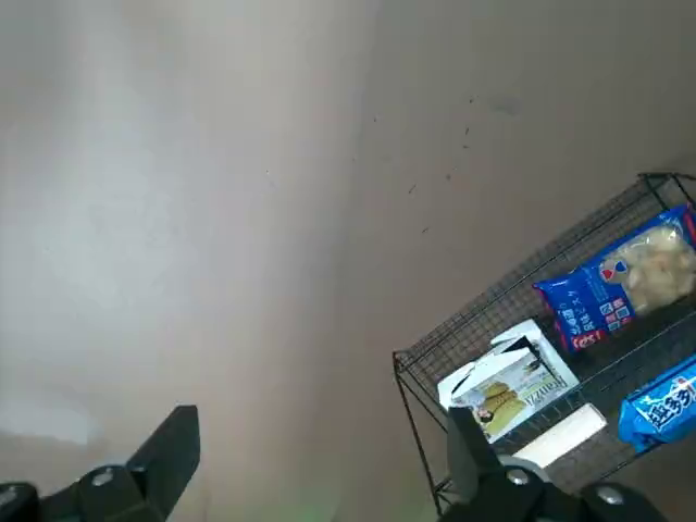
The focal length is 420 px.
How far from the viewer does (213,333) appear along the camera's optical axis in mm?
609

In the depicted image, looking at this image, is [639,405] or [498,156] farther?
[498,156]

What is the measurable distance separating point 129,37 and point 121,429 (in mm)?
566

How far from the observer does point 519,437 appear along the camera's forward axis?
0.548 meters

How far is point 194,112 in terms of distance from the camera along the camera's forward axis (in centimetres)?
55.1

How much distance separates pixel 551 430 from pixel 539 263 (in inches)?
9.07

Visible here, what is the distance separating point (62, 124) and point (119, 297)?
0.248 meters

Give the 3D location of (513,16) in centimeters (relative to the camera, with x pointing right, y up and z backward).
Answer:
(19.8, 29.6, -50.2)

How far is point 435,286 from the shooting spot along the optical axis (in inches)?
22.51

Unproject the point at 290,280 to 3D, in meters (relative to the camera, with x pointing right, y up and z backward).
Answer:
(-0.081, -0.024, -0.585)

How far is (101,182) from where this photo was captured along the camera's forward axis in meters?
0.578

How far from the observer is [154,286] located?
60.1cm

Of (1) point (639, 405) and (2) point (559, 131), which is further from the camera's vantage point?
(2) point (559, 131)

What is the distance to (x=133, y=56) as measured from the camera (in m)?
0.542

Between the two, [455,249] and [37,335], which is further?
[37,335]

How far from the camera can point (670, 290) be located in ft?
1.674

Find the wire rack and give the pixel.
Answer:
[479, 323]

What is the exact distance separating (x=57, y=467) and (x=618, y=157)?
0.942 m
